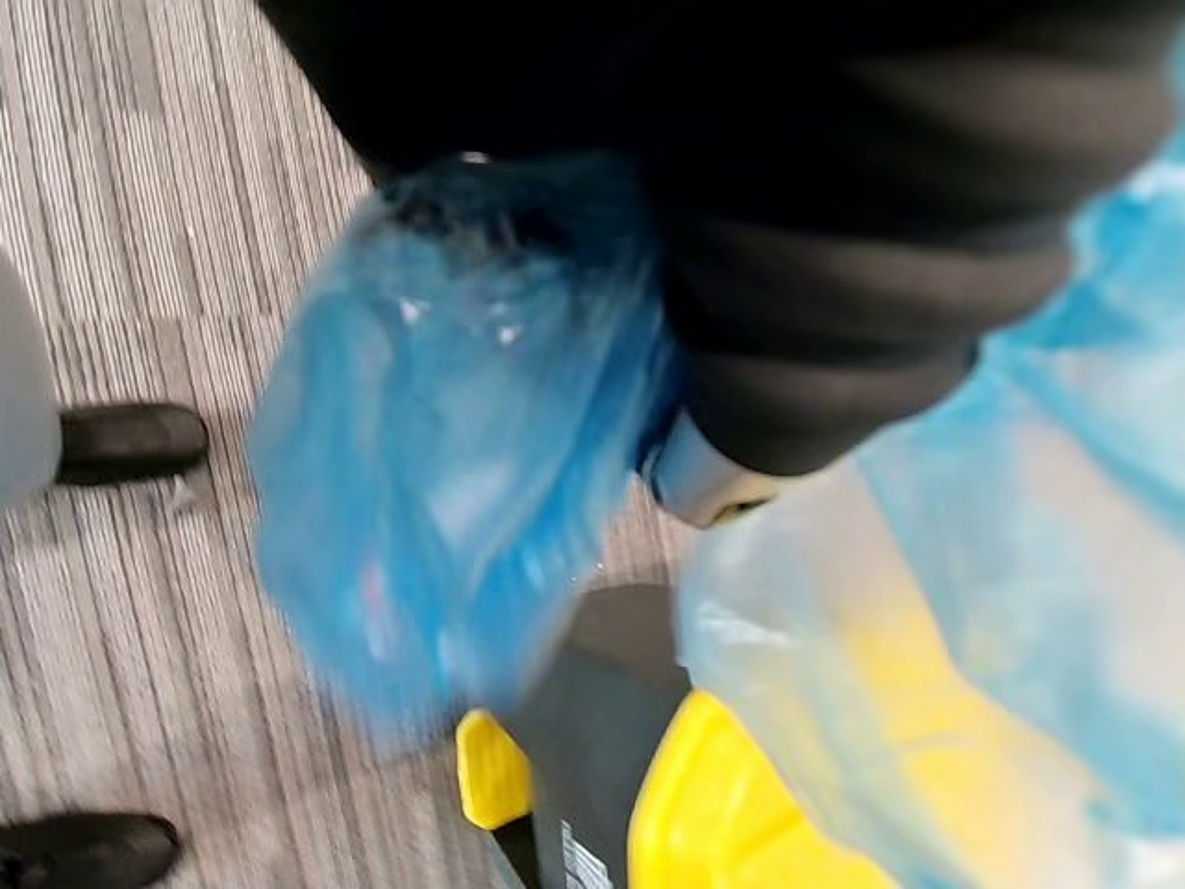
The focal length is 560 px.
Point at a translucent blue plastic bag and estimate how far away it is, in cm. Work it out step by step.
Position in the image: (441, 360)
Opposite edges: (283, 345), (622, 500)
Size in pixels = √((622 - 283)² + (500 - 345)²) = 373 px
Actual size ≈ 5.8 cm
Distance from the camera = focal length · actual size / size in pixels = 560 · 5.8 / 373 = 8.7 cm
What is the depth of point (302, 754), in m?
0.558
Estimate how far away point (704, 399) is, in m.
0.073
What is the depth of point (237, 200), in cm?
54.1
